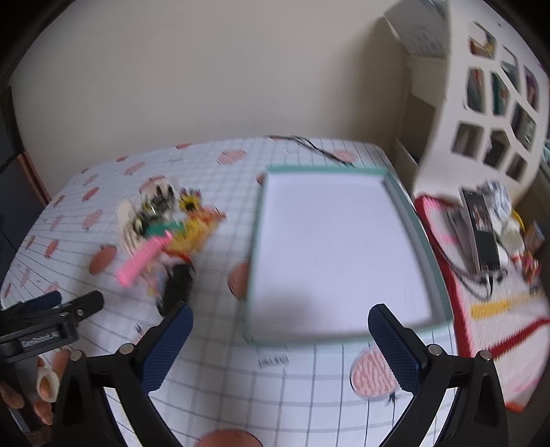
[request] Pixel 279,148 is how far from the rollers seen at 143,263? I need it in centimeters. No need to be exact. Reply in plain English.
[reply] Estimated: 40 cm.
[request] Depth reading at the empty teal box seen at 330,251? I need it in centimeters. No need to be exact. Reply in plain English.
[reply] Roughly 27 cm from the viewpoint.
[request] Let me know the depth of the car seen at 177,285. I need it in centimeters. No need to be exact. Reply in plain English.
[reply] I'd say 22 cm.
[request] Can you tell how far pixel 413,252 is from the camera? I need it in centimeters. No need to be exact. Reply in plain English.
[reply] About 26 cm.
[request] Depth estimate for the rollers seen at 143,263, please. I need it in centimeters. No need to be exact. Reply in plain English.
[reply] Around 23 cm.
